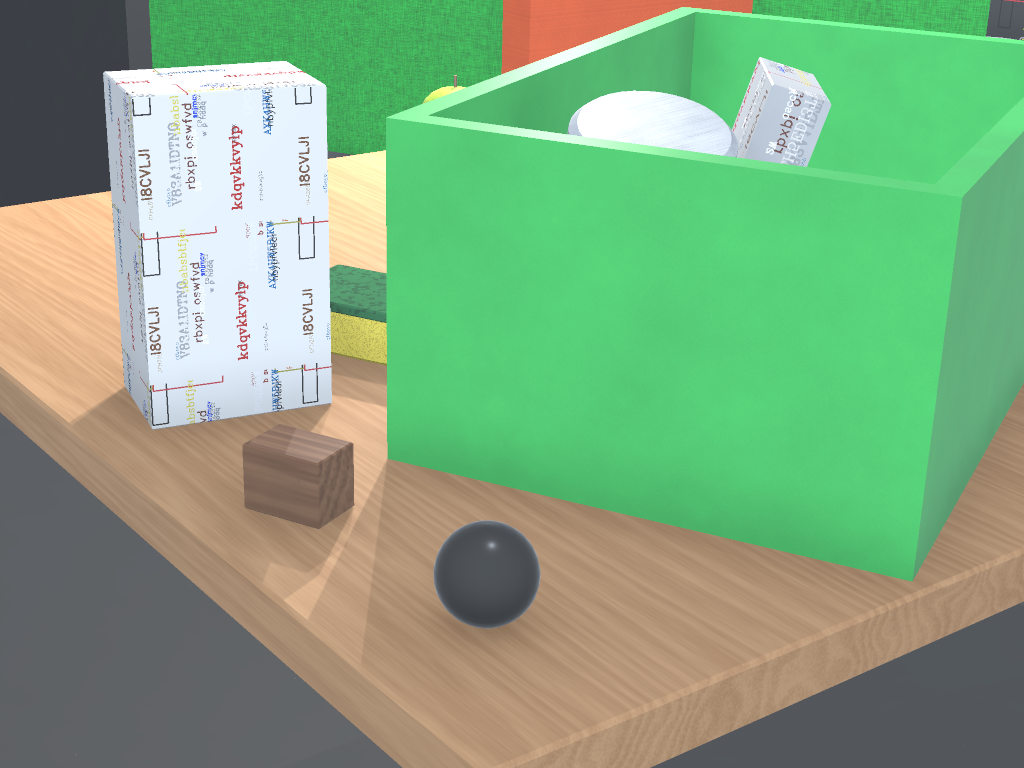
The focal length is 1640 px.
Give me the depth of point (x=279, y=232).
826 millimeters.
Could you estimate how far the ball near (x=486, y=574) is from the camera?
636 millimeters.
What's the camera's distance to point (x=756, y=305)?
695 millimeters.
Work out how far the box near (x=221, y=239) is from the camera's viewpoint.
814 millimeters.
